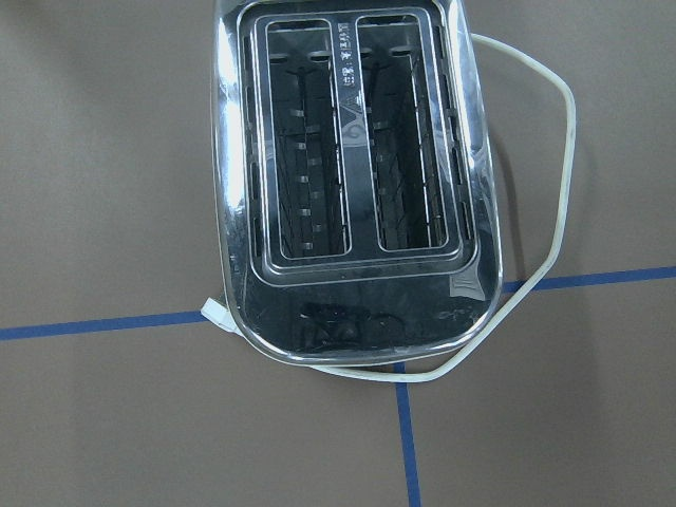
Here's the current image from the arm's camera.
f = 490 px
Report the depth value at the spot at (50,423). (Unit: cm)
42

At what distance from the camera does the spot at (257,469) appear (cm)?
41

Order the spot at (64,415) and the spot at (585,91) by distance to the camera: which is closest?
spot at (64,415)

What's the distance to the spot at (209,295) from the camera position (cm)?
44

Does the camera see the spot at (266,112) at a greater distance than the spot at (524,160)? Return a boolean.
false

